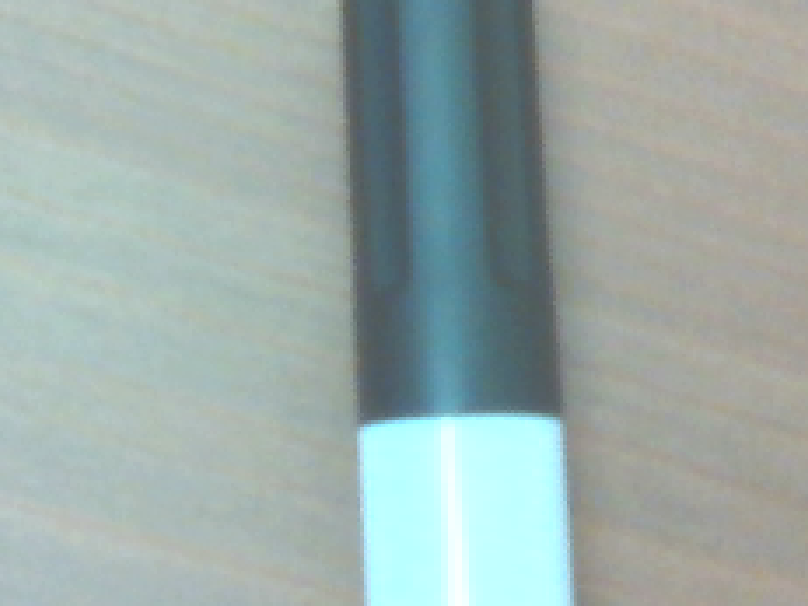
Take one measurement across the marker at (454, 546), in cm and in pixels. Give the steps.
Physical span ≈ 1.4 cm
Edges: (366, 550), (569, 542)
Span in the image = √((569 − 366)² + (550 − 542)²) = 203 px
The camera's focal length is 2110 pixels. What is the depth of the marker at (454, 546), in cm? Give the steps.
Depth = focal length × physical span / span in the image = 2110 × 1.4 / 203 = 14.6 cm
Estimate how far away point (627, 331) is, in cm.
16.4
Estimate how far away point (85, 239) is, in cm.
16.4
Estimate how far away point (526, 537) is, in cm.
14.8
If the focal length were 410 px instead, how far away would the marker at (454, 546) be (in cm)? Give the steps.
Depth = focal length × physical span / span in the image = 410 × 1.4 / 203 = 2.8 cm
